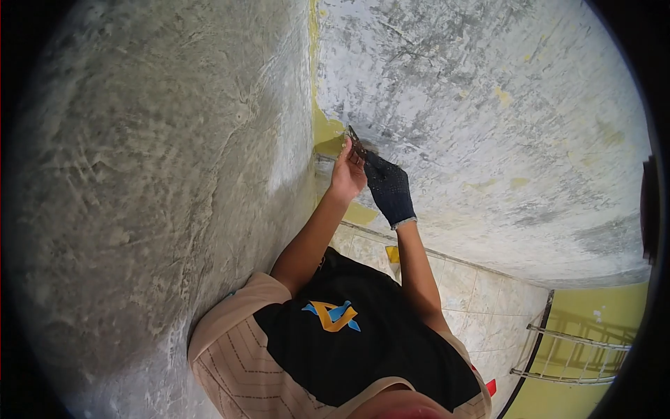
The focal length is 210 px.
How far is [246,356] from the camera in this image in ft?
0.498

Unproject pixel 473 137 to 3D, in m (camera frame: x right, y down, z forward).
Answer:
(0.267, -0.137, 0.319)

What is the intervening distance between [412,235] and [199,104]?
15.17 inches

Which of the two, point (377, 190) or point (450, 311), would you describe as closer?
point (377, 190)

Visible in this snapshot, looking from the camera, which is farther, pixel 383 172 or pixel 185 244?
pixel 383 172

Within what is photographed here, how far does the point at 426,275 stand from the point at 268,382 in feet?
1.209

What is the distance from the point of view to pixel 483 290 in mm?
1450

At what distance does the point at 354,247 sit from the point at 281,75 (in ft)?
4.445

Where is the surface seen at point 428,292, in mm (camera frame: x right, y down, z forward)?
(205, 171, 393)

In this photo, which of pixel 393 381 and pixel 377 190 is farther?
pixel 377 190

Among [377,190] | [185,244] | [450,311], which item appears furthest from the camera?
[450,311]

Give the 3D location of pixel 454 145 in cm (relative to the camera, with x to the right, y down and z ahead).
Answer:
(25.1, -13.1, 36.8)

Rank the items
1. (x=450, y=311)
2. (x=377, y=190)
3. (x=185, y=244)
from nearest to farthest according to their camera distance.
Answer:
(x=185, y=244), (x=377, y=190), (x=450, y=311)

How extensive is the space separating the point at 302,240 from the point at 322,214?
0.074 metres

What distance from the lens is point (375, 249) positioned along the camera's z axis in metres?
1.491

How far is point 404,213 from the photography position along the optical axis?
37.9 centimetres

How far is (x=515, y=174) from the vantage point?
13.61 inches

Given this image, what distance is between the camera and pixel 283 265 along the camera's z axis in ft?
1.465

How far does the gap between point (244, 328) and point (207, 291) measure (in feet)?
0.190

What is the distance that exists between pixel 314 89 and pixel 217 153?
11.10 inches

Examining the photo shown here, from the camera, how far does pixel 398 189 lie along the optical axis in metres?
0.382

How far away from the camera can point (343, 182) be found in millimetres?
477

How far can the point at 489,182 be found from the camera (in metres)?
0.419
